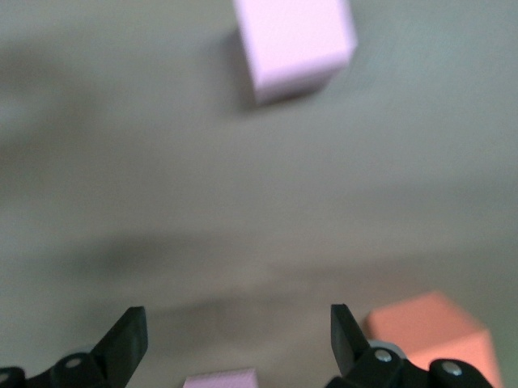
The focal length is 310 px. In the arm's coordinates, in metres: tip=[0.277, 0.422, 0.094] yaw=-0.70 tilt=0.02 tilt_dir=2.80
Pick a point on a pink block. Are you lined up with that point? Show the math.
Pink block: pixel (299, 42)
Spot straight below the gripper: (248, 252)
Gap right in the image: about 0.034 m
Gap up in the image: about 0.144 m
Image right, in the arm's axes = (cos(yaw), sin(yaw)) = (cos(-0.70), sin(-0.70)) = (0.765, -0.644)
Image up, in the arm's axes = (-sin(yaw), cos(yaw)) = (0.644, 0.765)
Move = gap right * image right + gap up * image up = 0.034 * (0.765, -0.644) + 0.144 * (0.644, 0.765) = (0.119, 0.088) m
New position = tip + move = (0.277, 0.422) + (0.119, 0.088) = (0.396, 0.510) m
Length of the move = sqrt(0.119^2 + 0.088^2) = 0.148 m
Lined up (within 0.02 m)? 0.148 >= 0.02, so no
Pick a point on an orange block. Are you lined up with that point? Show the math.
Orange block: pixel (426, 325)
Spot straight below the gripper: (248, 252)
Gap right in the image: about 0.136 m
Gap up in the image: about -0.049 m
Image right, in the arm's axes = (cos(yaw), sin(yaw)) = (cos(-0.70), sin(-0.70)) = (0.765, -0.644)
Image up, in the arm's axes = (-sin(yaw), cos(yaw)) = (0.644, 0.765)
Move = gap right * image right + gap up * image up = 0.136 * (0.765, -0.644) + (-0.049) * (0.644, 0.765) = (0.072, -0.125) m
New position = tip + move = (0.277, 0.422) + (0.072, -0.125) = (0.349, 0.297) m
Length of the move = sqrt(0.072^2 + (-0.125)^2) = 0.144 m
Lined up (within 0.02 m)? 0.144 >= 0.02, so no
